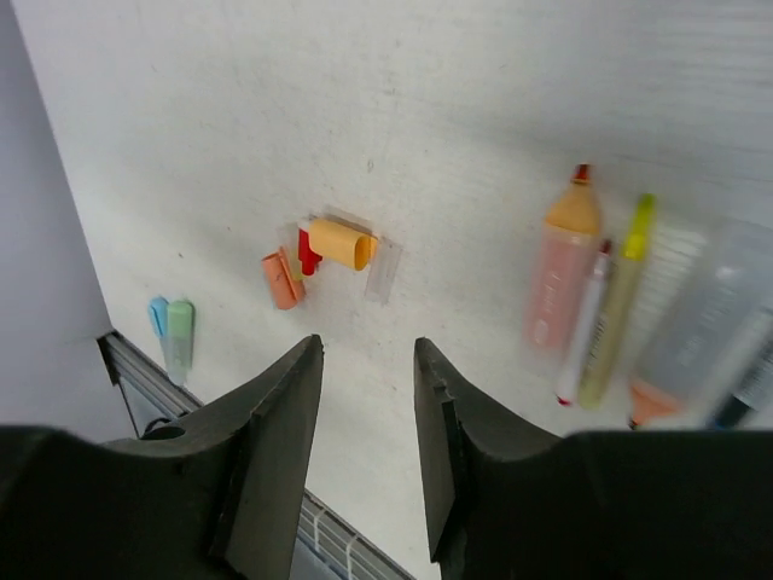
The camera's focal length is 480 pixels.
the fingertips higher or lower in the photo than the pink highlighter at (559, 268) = Lower
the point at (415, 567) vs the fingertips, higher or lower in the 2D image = Lower
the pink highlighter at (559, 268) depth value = 20.5 centimetres
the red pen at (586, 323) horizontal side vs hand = Right
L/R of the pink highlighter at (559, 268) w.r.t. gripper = Right
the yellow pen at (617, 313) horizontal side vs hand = Right
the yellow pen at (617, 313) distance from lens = 20.2 centimetres
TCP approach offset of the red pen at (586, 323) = 4.4 centimetres
